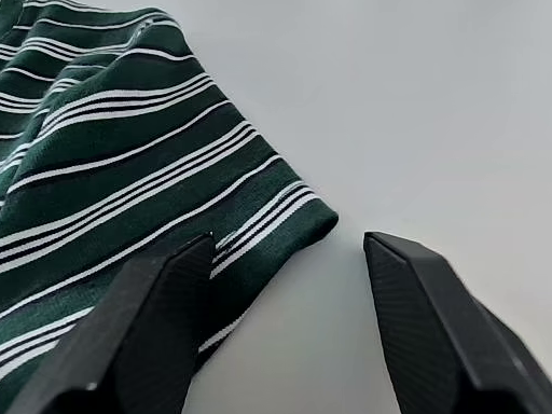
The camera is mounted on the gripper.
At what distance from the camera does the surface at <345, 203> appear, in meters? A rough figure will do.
0.11
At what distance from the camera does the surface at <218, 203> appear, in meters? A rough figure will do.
0.11
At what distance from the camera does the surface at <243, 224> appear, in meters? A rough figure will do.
0.10
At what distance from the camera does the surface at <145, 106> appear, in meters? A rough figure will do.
0.13
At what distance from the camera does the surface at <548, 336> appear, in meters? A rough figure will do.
0.07
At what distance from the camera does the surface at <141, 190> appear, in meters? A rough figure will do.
0.11
